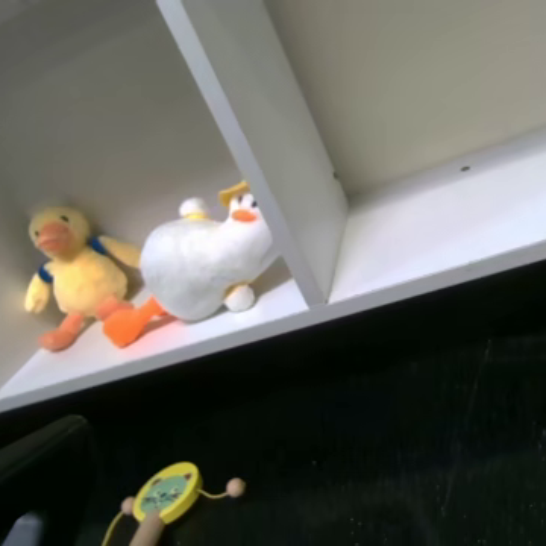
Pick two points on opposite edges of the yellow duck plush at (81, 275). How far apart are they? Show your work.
Real span ~ 11.0 cm
Edges: (78, 335), (85, 217)
Span in the image = sqrt((85 - 78)**2 + (335 - 217)**2) = 118 px
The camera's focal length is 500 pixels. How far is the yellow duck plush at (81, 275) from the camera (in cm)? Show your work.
Distance = focal length * real span / span in the image = 500 * 11.0 / 118 = 46.6 cm
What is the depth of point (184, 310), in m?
0.366
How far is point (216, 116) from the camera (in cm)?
26.9
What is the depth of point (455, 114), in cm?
43.9
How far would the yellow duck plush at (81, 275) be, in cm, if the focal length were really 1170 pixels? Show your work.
Distance = focal length * real span / span in the image = 1170 * 11.0 / 118 = 109.1 cm
